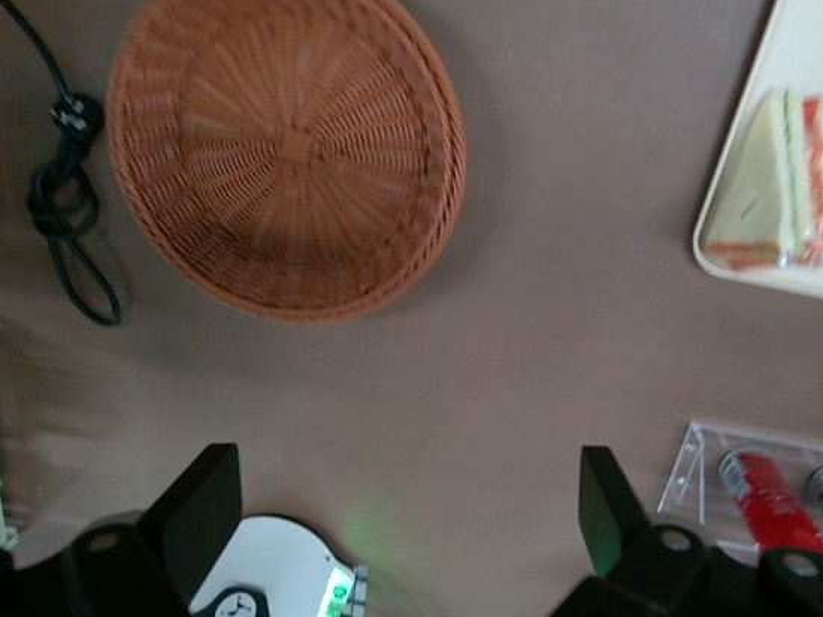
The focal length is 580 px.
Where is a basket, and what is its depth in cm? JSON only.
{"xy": [286, 127], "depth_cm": 49.2}
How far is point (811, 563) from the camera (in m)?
0.093
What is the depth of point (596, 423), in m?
0.583
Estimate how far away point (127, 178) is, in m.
0.478
